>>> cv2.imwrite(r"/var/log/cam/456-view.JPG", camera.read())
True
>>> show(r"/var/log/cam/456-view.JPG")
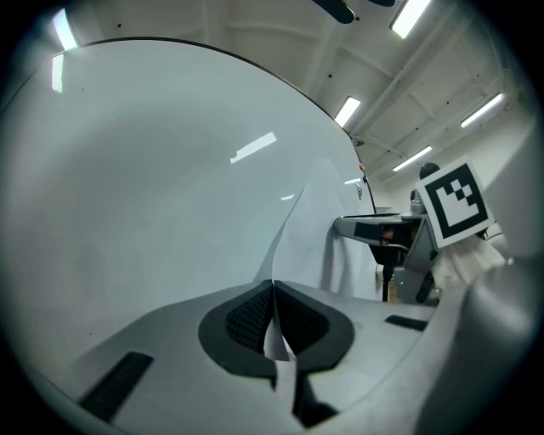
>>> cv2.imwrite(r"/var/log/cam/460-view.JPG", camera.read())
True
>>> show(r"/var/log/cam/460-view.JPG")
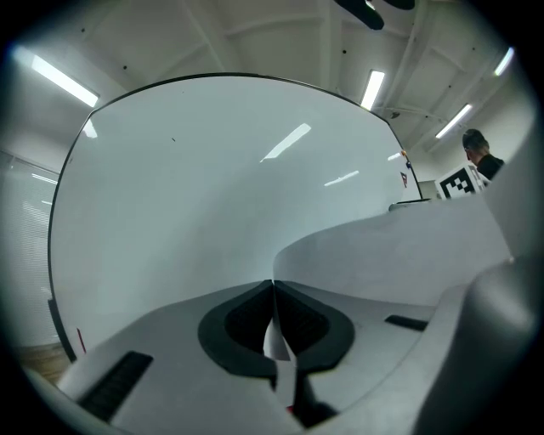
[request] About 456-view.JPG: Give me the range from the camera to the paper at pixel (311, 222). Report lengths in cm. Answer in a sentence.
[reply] The range from the camera to the paper at pixel (311, 222) is 17.3 cm.
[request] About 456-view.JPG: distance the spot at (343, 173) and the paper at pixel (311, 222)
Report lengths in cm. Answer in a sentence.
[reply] In the real scene, the spot at (343, 173) and the paper at pixel (311, 222) are separated by 22.0 cm, point to point.
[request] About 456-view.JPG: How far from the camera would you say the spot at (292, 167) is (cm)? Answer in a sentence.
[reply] The depth of the spot at (292, 167) is 17.7 cm.
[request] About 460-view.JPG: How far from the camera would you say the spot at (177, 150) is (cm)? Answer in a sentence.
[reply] Measured from the camera, the spot at (177, 150) is 15.5 cm away.
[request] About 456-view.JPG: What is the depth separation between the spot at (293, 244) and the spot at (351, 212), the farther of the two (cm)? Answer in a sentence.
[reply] Relative to the camera, the spot at (351, 212) is deeper than the spot at (293, 244) by 12.1 cm.
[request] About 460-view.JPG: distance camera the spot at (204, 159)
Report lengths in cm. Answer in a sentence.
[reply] The depth of the spot at (204, 159) is 16.7 cm.
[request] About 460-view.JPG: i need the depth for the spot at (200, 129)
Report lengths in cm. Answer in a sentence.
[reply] The spot at (200, 129) sits 17.1 cm from the camera.
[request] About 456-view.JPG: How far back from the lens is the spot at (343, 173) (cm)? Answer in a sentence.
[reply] From where the picture was taken, the spot at (343, 173) is about 29.9 cm away.
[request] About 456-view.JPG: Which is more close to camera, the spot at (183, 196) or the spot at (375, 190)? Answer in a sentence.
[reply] Of the spot at (183, 196) and the spot at (375, 190), the shallower in depth is the spot at (183, 196).
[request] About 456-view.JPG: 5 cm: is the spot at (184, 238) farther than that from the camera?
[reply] Yes.
